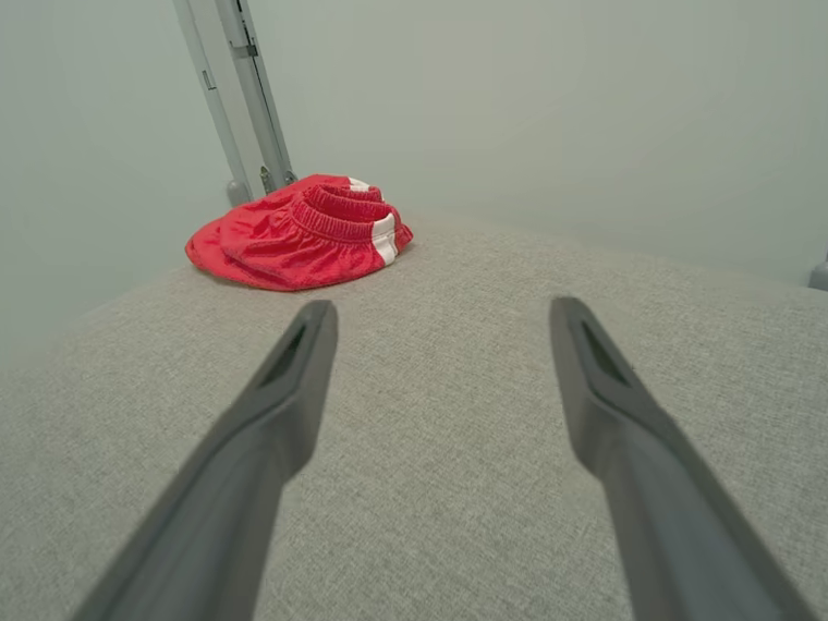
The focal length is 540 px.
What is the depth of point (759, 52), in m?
0.533
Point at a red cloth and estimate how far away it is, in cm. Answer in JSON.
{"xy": [314, 236], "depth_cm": 40.9}
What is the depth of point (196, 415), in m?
0.306
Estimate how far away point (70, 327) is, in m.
0.450
